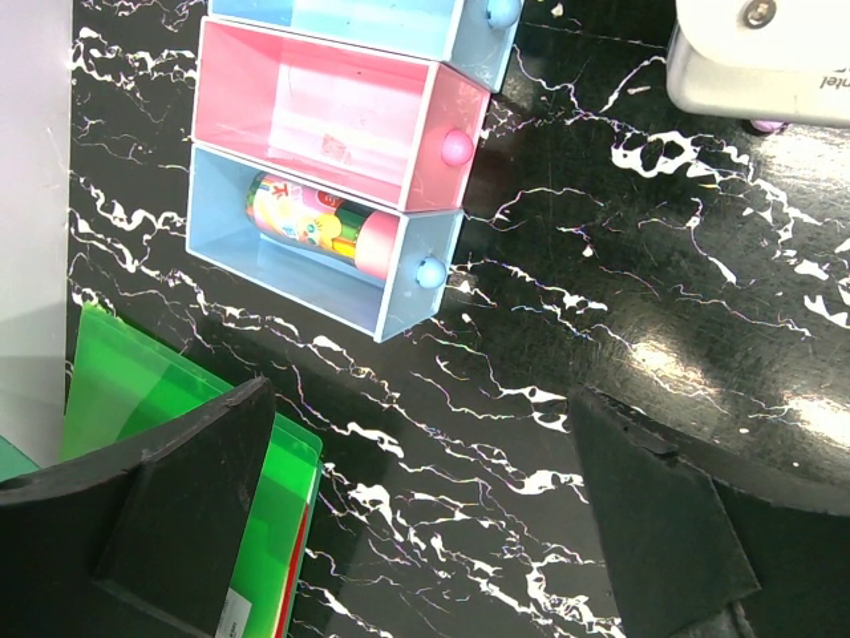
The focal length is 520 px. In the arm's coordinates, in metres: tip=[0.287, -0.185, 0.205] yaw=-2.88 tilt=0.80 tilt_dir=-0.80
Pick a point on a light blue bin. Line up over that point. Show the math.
Light blue bin: pixel (388, 299)
Where the gripper would land: (564, 302)
Error right in the picture ≈ -0.083 m
Error up in the picture ≈ 0.005 m
Picture right, in the arm's axes = (cos(yaw), sin(yaw)) = (cos(-2.88), sin(-2.88)) = (-0.966, -0.259)
Picture up, in the arm's axes = (-sin(yaw), cos(yaw)) = (0.259, -0.966)
Move = error right × picture right + error up × picture up = -0.083 × (-0.966, -0.259) + 0.005 × (0.259, -0.966) = (0.081, 0.017) m
New position = tip + move = (0.287, -0.185) + (0.081, 0.017) = (0.368, -0.168) m
Length of the move = √(0.081² + 0.017²) = 0.083 m
Lined up before moving (within 0.02 m)? 0.083 ≥ 0.02, so no
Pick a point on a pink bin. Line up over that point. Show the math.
Pink bin: pixel (376, 125)
Where the gripper would land: (564, 302)
Error right in the picture ≈ -0.131 m
Error up in the picture ≈ 0.111 m
Picture right, in the arm's axes = (cos(yaw), sin(yaw)) = (cos(-2.88), sin(-2.88)) = (-0.966, -0.259)
Picture up, in the arm's axes = (-sin(yaw), cos(yaw)) = (0.259, -0.966)
Move = error right × picture right + error up × picture up = -0.131 × (-0.966, -0.259) + 0.111 × (0.259, -0.966) = (0.155, -0.073) m
New position = tip + move = (0.287, -0.185) + (0.155, -0.073) = (0.442, -0.258) m
Length of the move = √(0.155² + (-0.073)²) = 0.171 m
Lined up before moving (within 0.02 m)? 0.171 ≥ 0.02, so no
